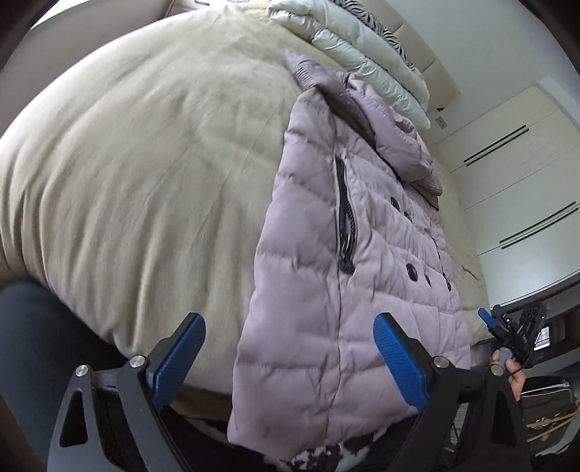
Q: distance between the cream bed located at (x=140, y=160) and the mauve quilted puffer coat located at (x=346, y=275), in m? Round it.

0.20 m

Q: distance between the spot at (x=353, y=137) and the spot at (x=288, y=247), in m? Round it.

0.27 m

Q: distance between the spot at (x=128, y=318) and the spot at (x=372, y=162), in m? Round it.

0.38 m

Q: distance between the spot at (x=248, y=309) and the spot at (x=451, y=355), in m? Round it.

0.38 m

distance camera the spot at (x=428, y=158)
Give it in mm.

394 mm

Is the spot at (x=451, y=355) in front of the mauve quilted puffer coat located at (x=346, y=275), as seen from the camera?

Nope

